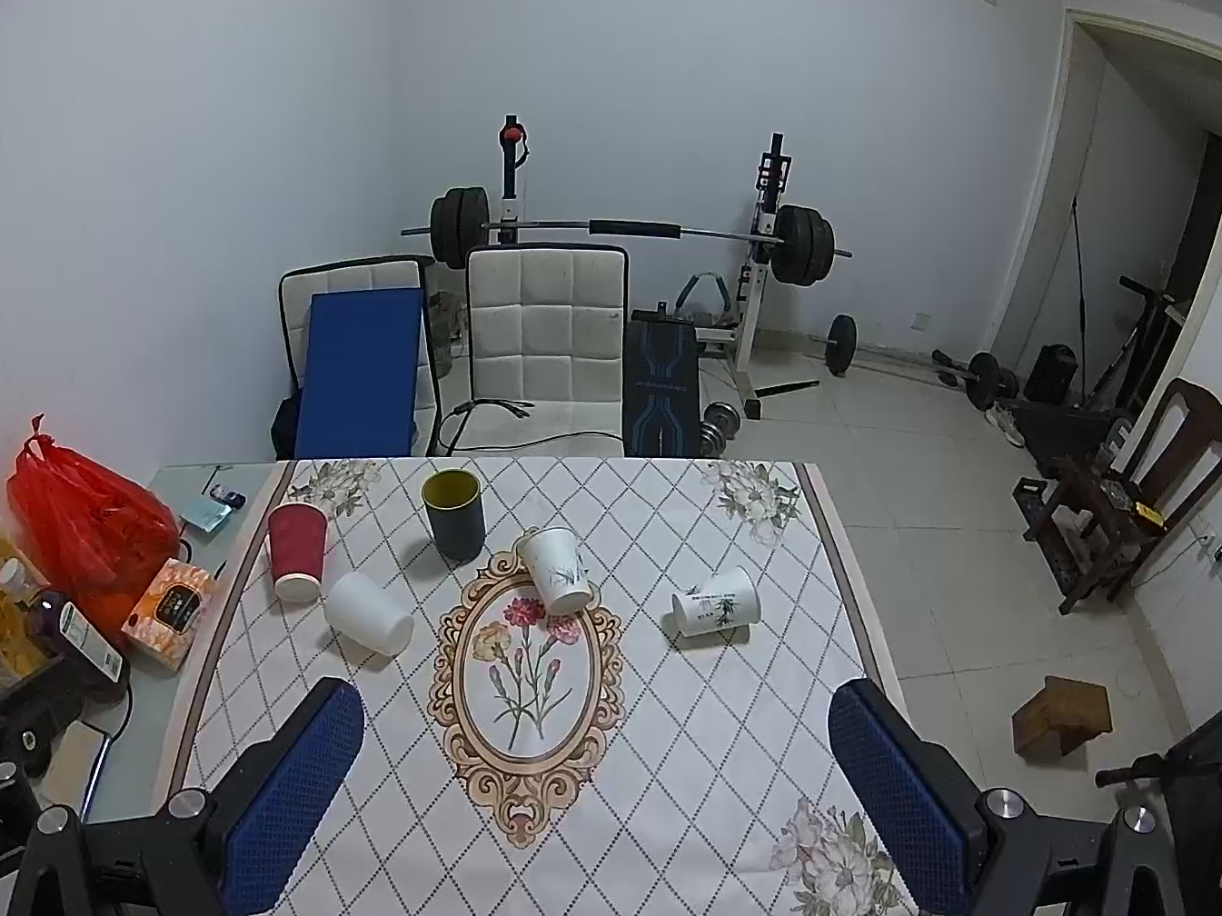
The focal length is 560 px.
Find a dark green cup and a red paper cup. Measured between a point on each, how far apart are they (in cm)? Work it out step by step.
Dark green cup: at (454, 515), depth ≈ 67.1 cm
Red paper cup: at (296, 550), depth ≈ 65.6 cm
Offset in the image plane ≈ 22.2 cm
Depth offset = 67.1 - 65.6 = 1.5 cm
Distance = √(offset in the image plane² + depth offset²) = √(22.2² + 1.5²) = 22.3 cm
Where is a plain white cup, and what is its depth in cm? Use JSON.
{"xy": [368, 612], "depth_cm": 60.7}
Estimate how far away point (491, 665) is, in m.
0.632
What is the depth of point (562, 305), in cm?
136.2
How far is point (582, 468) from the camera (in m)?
0.872
